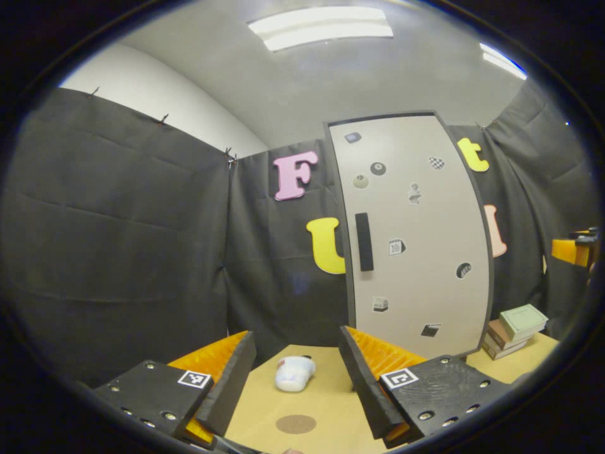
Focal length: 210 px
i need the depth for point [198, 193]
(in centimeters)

108.1 centimeters

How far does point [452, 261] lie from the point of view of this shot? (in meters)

0.374 meters

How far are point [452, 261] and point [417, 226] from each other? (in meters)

0.133 meters

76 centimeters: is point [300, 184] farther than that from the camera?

Yes

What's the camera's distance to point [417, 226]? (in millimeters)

414 millimeters

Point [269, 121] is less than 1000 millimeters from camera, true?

No

